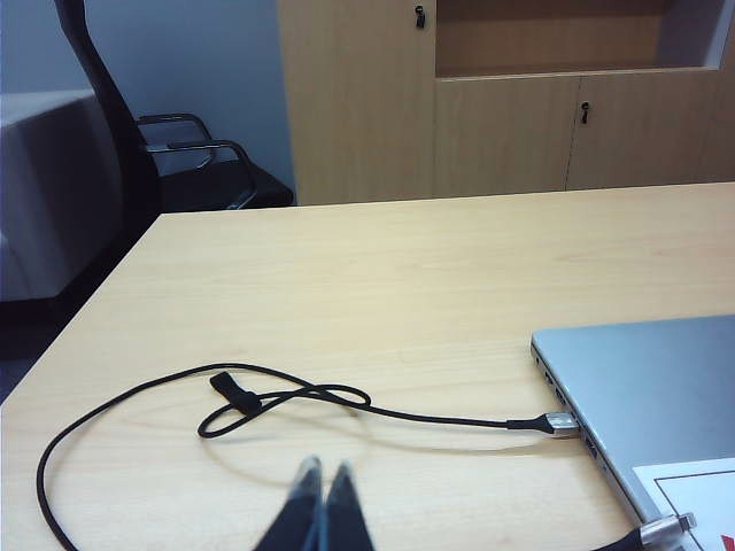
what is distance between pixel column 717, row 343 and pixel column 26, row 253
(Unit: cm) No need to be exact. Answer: The distance separating pixel column 717, row 343 and pixel column 26, row 253 is roughly 187 cm.
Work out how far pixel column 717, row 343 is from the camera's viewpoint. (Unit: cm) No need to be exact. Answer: The estimated depth of pixel column 717, row 343 from the camera is 37 cm.
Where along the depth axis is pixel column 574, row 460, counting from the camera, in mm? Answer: The range from the camera to pixel column 574, row 460 is 304 mm.
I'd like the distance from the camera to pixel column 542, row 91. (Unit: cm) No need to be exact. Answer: From the lens, pixel column 542, row 91 is about 184 cm away.
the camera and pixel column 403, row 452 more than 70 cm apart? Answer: No
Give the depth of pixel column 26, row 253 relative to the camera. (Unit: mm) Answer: Pixel column 26, row 253 lies at roughly 1656 mm from the camera.
